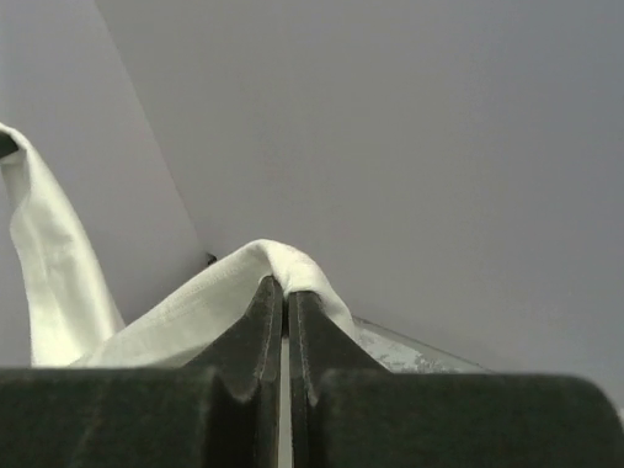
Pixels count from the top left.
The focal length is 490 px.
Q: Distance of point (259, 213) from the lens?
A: 0.894 m
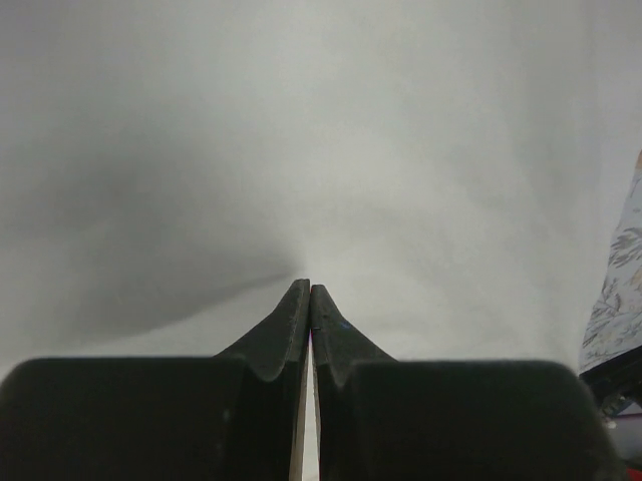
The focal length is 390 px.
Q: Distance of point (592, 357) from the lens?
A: 0.341 m
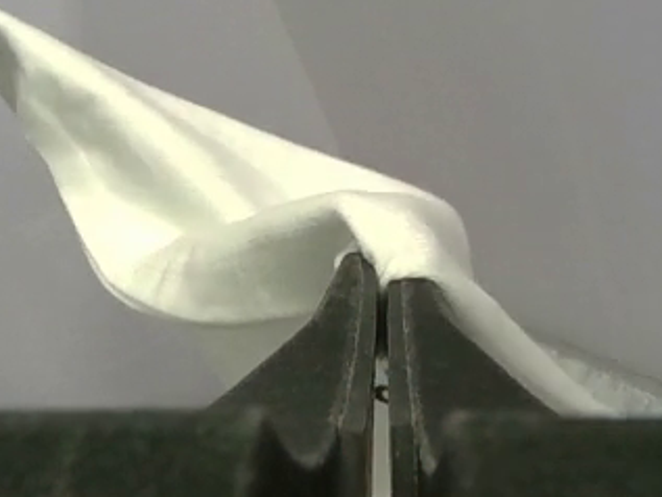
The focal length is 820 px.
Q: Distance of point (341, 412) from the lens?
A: 0.081 m
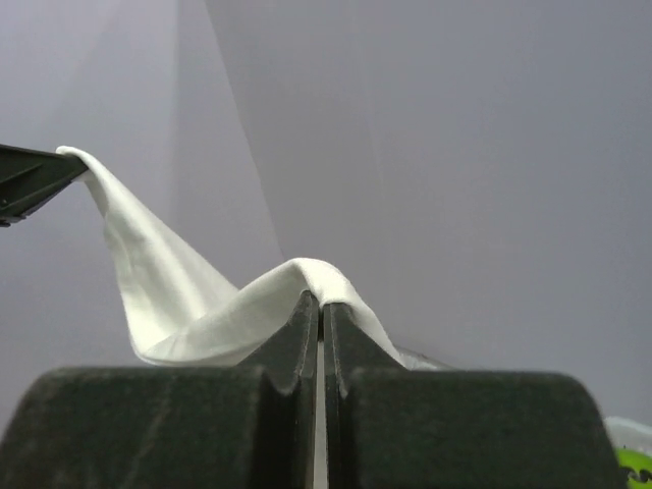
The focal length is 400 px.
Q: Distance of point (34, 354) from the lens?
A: 0.748 m
